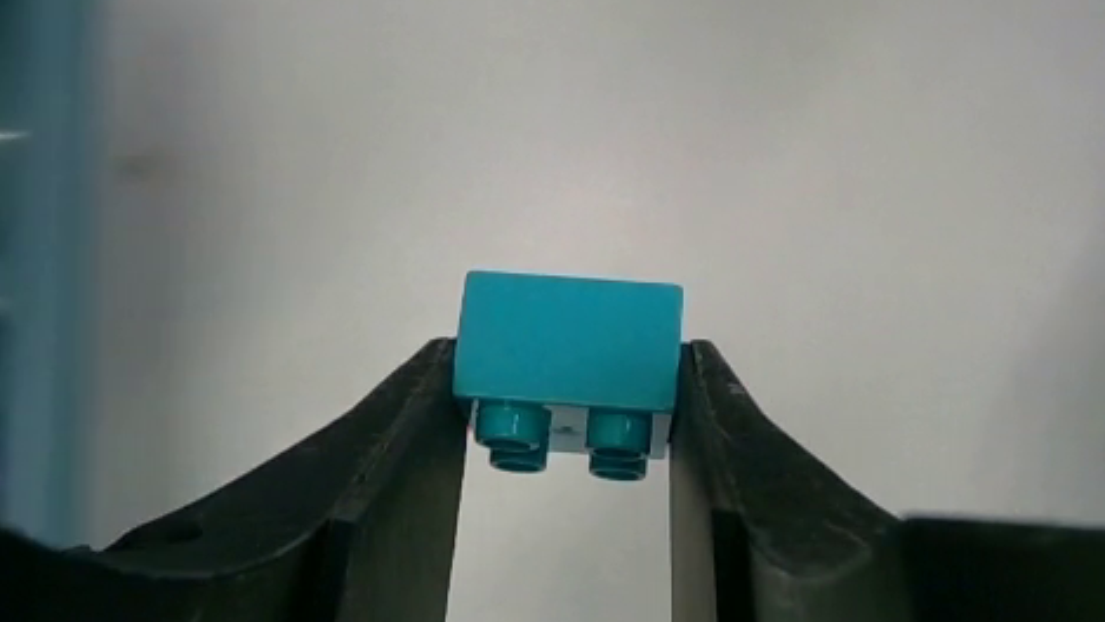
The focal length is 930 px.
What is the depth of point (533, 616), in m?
0.355
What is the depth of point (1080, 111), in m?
0.532
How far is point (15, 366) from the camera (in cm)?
24.1
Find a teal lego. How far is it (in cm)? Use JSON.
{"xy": [564, 368], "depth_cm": 12.5}
